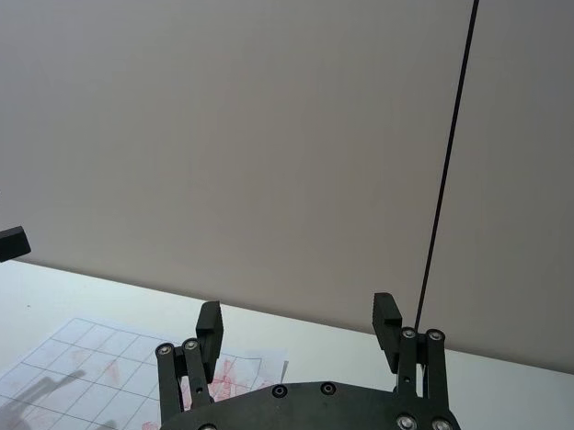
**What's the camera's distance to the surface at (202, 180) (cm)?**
47.8

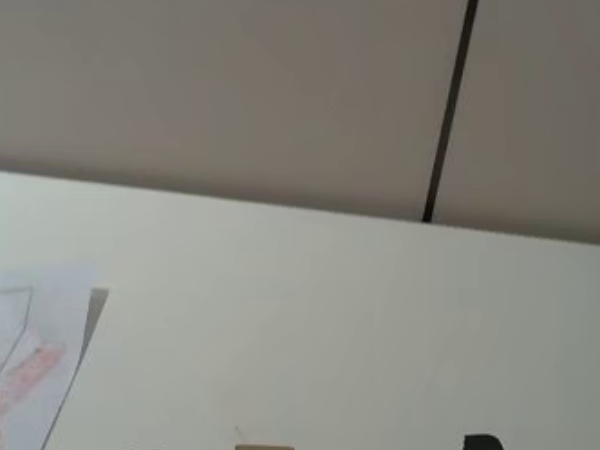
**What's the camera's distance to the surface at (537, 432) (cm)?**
28.4

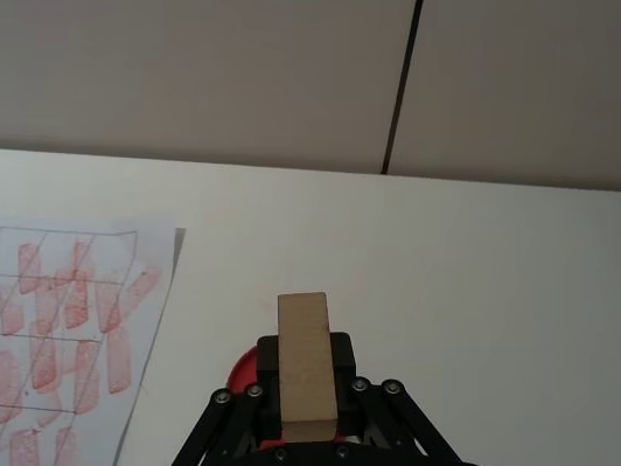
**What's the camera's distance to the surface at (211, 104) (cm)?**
34.6

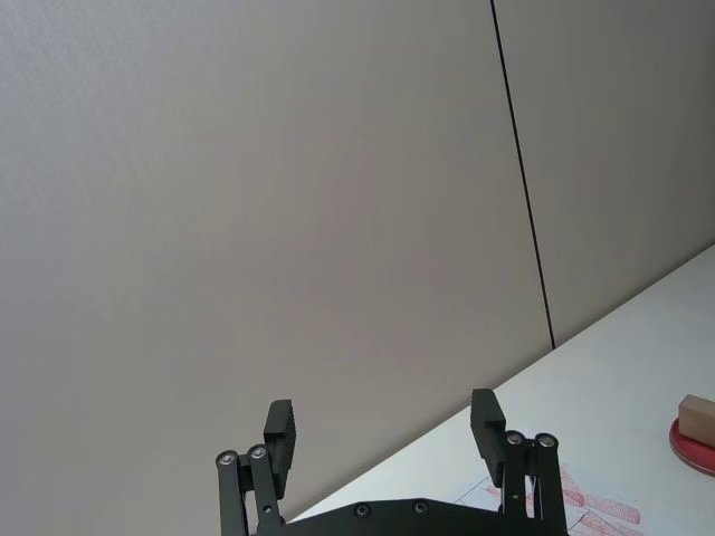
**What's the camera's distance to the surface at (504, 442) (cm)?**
15.3

